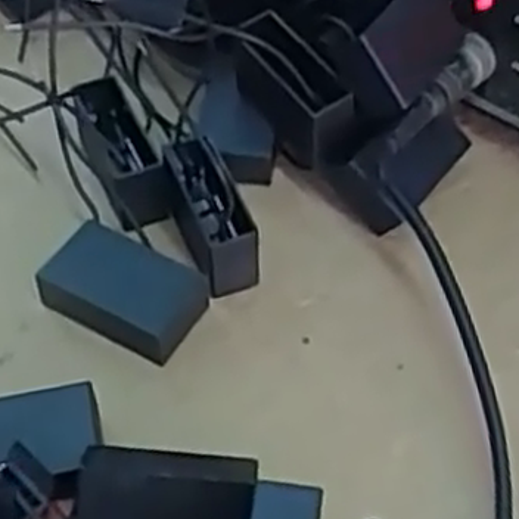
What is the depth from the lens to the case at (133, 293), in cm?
34.2
